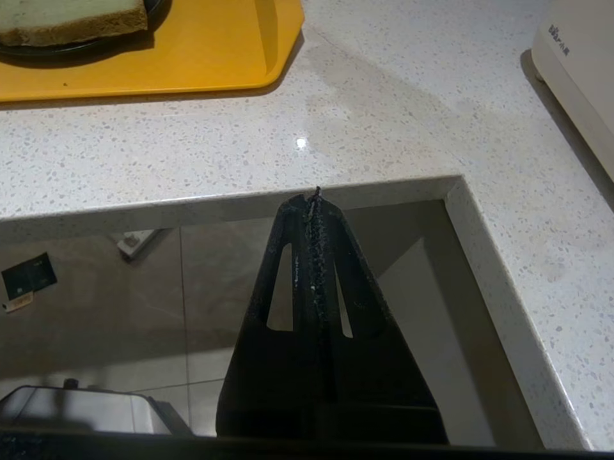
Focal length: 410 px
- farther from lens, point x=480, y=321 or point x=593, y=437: Point x=480, y=321.
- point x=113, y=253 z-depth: 1.08 m.
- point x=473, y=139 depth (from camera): 0.36 m.
